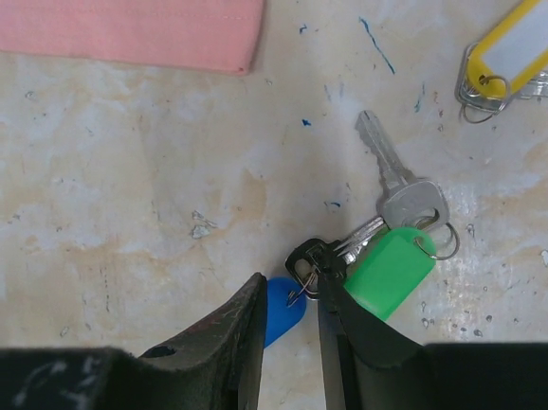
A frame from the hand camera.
The along-axis distance from the fingertips to the yellow key at pixel [538, 30] works out to 55mm.
The off-center distance of the bare metal key at pixel [411, 198] from the gripper centerline is 46mm right.
I need to move sideways to line up with the green key at pixel [396, 265], and the move is 40mm right.
To be level with the bare metal key at pixel [411, 198], the gripper must still advance 22mm.
